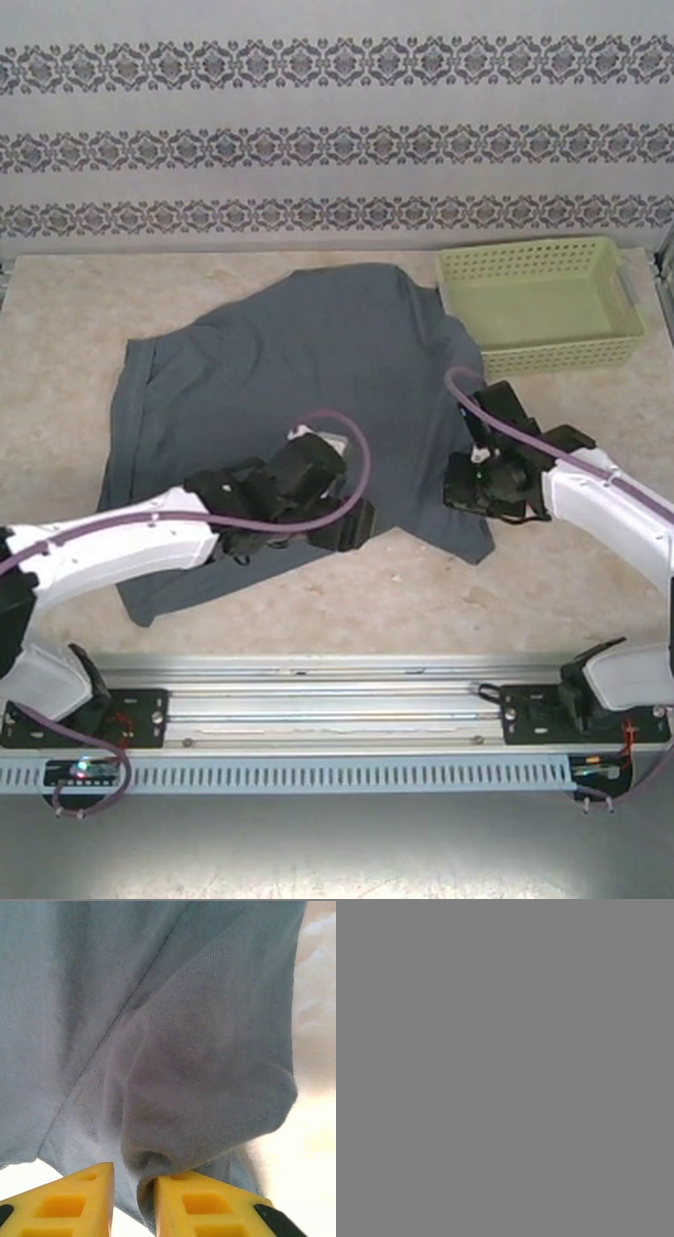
Query: How do I reposition the tool tip sideways and up or down so it's aimed at the t-shirt seen at (49, 1006)?
Result: left: 5 centimetres, up: 4 centimetres
Query: Moving forward 5 centimetres along where it's aimed, does the hand stay short of the t-shirt seen at (49, 1006)?
Result: yes
